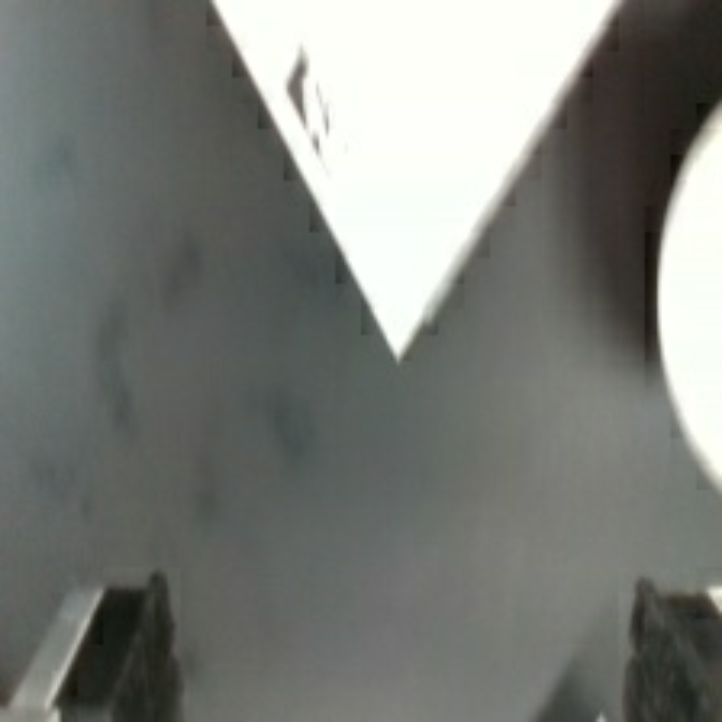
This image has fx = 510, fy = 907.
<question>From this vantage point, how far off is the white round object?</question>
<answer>About 0.140 m</answer>
